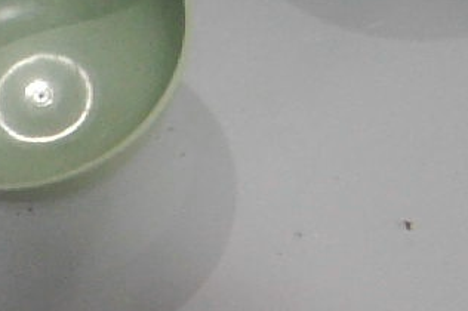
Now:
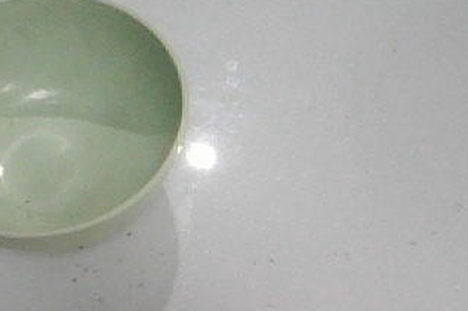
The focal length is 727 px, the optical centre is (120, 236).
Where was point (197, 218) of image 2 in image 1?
out of view
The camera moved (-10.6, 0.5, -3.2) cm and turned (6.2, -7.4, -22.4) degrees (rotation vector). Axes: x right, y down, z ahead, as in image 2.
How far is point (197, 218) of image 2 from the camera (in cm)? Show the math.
In image 1: out of view, so can't triangulate
Depth ≈ 36.5 cm
